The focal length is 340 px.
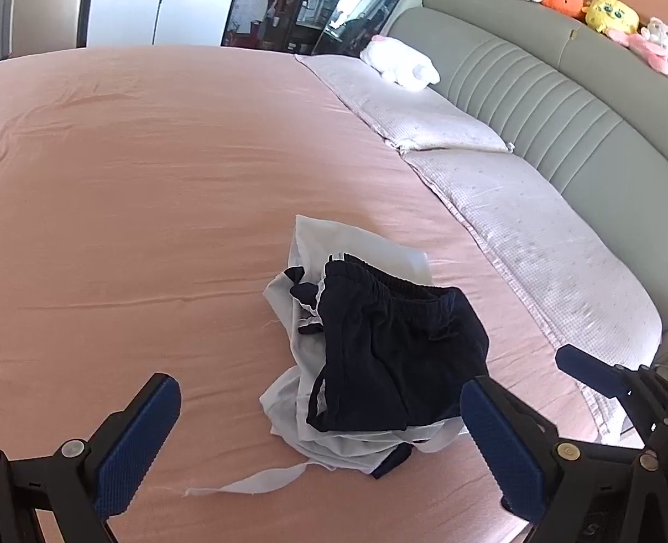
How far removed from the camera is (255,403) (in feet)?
0.863

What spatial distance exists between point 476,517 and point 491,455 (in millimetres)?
263

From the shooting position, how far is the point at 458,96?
3.039 feet

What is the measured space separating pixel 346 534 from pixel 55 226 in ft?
1.429

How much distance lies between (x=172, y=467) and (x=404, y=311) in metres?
0.221

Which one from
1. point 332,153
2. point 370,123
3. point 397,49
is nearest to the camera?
point 332,153

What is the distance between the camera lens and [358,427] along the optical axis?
22.9cm

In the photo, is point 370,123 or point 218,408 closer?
point 218,408

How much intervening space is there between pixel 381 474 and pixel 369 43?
122.7cm

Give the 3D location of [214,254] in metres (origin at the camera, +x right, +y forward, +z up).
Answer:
(-0.130, 0.353, 0.019)

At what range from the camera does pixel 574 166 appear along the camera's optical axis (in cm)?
67.5

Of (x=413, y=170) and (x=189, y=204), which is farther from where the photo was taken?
(x=413, y=170)

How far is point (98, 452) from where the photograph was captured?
2.28 inches

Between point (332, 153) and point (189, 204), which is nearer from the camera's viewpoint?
point (189, 204)

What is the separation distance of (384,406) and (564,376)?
36.6cm

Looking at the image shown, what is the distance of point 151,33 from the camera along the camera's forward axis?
48.69 inches

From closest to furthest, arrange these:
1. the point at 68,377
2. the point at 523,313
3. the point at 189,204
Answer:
the point at 68,377
the point at 189,204
the point at 523,313

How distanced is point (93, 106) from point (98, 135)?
0.450 feet

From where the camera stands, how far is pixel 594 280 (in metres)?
0.509

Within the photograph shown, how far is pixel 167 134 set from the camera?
1.590 ft

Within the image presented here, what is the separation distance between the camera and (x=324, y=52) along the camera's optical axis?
1749mm

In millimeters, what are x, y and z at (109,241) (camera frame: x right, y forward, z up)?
(-246, 314, 34)

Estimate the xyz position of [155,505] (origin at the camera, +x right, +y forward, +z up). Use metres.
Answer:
(-0.127, 0.177, -0.170)
